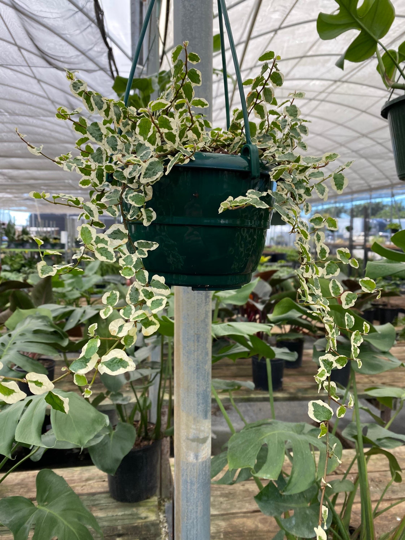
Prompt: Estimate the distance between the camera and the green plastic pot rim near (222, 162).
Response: ~0.616m

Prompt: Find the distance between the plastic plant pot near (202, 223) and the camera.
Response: ~0.628m

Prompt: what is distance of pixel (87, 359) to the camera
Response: ~0.566m

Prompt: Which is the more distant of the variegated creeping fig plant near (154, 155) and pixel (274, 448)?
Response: pixel (274, 448)

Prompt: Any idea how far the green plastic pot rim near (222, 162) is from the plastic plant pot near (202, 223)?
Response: ~0.072m

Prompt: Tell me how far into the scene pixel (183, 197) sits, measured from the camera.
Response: ~0.629m

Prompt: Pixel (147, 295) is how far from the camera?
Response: ~0.621m

